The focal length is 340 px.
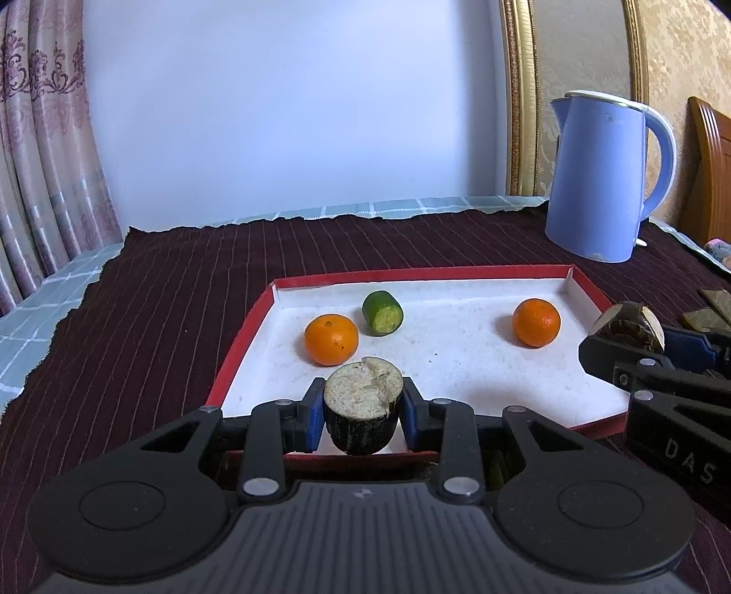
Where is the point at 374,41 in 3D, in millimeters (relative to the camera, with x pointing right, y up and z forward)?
(26, 615, 625)

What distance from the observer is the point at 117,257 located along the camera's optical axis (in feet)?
1.719

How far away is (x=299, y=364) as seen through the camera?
0.881 ft

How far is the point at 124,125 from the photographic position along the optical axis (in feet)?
2.410

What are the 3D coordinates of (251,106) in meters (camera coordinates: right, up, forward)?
(-0.280, 0.499, 0.726)

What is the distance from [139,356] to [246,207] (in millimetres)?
681

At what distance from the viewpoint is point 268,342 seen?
28.9 cm

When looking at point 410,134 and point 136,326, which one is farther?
point 410,134

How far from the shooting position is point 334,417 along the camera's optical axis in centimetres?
12.4

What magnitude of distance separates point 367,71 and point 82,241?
3.233 ft

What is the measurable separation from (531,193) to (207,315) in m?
0.714

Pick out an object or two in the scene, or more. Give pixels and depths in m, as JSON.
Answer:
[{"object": "dark maroon striped cloth", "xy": [151, 329], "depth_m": 0.327}, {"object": "blue kettle", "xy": [599, 183], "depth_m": 0.345}, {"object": "red-rimmed white tray", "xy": [242, 338], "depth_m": 0.257}]

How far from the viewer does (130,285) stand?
421mm

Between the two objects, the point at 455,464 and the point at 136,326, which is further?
the point at 136,326

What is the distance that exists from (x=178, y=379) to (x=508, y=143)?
0.756 meters

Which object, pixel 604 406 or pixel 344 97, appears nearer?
pixel 604 406

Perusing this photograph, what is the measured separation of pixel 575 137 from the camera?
34.6 centimetres

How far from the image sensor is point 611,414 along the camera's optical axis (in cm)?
19.0
